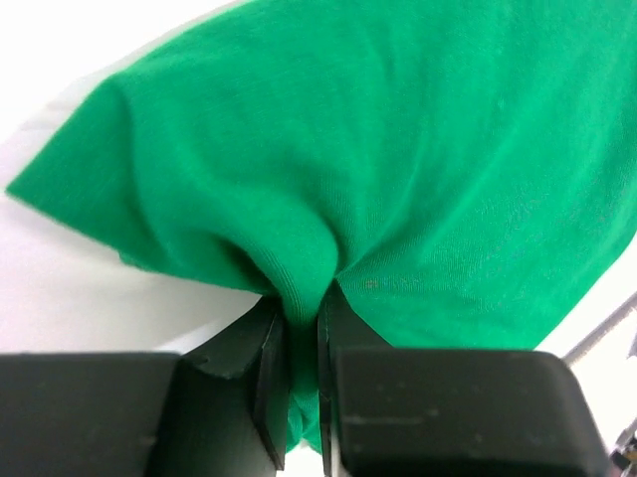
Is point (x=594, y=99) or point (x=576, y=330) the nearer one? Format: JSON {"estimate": "point (x=594, y=99)"}
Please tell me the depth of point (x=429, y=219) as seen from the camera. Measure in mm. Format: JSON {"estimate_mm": 148}
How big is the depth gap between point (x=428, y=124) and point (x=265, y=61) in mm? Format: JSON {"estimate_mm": 31}
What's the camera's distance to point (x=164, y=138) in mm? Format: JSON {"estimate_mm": 98}
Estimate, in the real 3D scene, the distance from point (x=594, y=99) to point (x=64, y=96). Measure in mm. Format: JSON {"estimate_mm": 207}
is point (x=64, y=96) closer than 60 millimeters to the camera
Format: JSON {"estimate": false}
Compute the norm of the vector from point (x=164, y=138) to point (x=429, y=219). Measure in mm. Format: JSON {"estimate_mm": 97}
